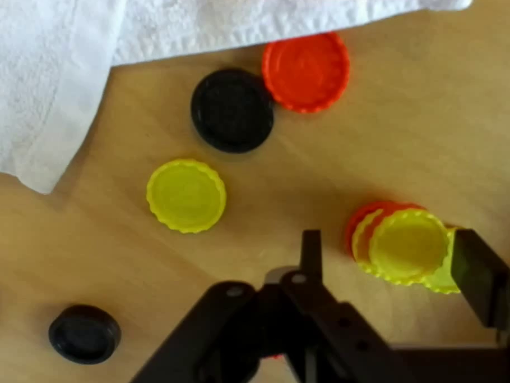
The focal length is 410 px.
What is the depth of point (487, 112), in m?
0.159
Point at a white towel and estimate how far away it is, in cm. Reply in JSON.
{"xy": [40, 47], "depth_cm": 14.1}
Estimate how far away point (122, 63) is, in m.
0.150
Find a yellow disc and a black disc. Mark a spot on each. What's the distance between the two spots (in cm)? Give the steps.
Yellow disc: pixel (185, 187), depth ≈ 16.9 cm
Black disc: pixel (232, 102), depth ≈ 15.4 cm
Difference across the image ≈ 3.9 cm
Depth difference = 16.9 - 15.4 = 1.5 cm
Straight-line distance = √(difference across the image² + depth difference²) = √(3.9² + 1.5²) = 4.2 cm
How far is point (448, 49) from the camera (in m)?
0.150
